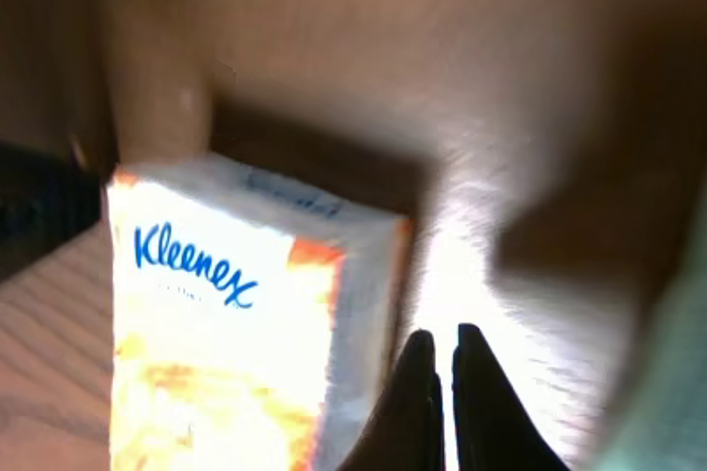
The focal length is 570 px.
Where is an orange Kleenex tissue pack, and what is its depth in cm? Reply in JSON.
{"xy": [254, 263], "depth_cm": 9.5}
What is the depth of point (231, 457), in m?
0.105
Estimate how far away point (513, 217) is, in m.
0.109
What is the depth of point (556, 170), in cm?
10.4
